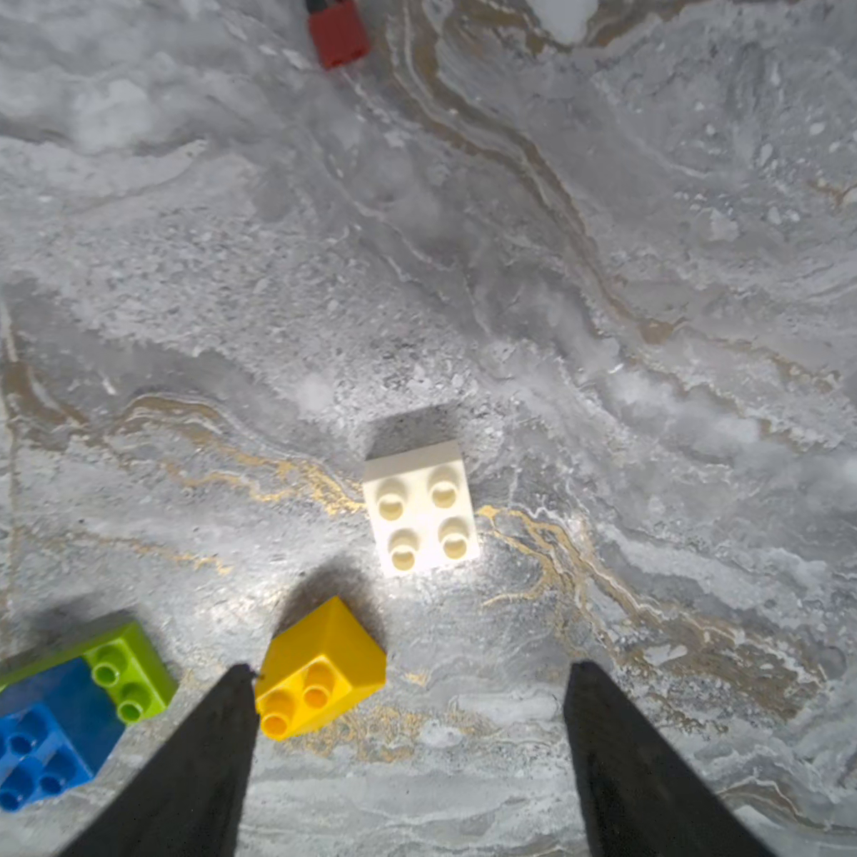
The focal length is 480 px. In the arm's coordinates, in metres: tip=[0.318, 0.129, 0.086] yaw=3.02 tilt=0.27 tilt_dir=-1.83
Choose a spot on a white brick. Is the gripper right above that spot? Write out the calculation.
White brick: pixel (421, 508)
Spot straight below the gripper: (413, 560)
Offset right in the picture ≈ 0.002 m
Offset up in the picture ≈ 0.014 m
Picture right, in the arm's axes = (cos(yaw), sin(yaw)) = (cos(3.02), sin(3.02)) = (-0.993, 0.121)
Picture up, in the arm's axes = (-sin(yaw), cos(yaw)) = (-0.121, -0.993)
Move = offset right · picture right + offset up · picture up = 0.002 · (-0.993, 0.121) + 0.014 · (-0.121, -0.993) = (-0.004, -0.014) m
Target = tip + move = (0.318, 0.129) + (-0.004, -0.014) = (0.314, 0.115) m
Distance to move = √((-0.004)² + (-0.014)²) = 0.015 m
Lined up (within 0.02 m)? 0.015 < 0.02, so yes
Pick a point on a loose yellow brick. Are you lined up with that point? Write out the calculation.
Loose yellow brick: pixel (321, 672)
Spot straight below the gripper: (413, 560)
Offset right in the picture ≈ -0.028 m
Offset up in the picture ≈ -0.034 m
Picture right, in the arm's axes = (cos(yaw), sin(yaw)) = (cos(3.02), sin(3.02)) = (-0.993, 0.121)
Picture up, in the arm's axes = (-sin(yaw), cos(yaw)) = (-0.121, -0.993)
Move = offset right · picture right + offset up · picture up = -0.028 · (-0.993, 0.121) + (-0.034) · (-0.121, -0.993) = (0.032, 0.030) m
Target = tip + move = (0.318, 0.129) + (0.032, 0.030) = (0.350, 0.159) m
Distance to move = √(0.032² + 0.030²) = 0.044 m
Lined up (within 0.02 m)? 0.044 ≥ 0.02, so no
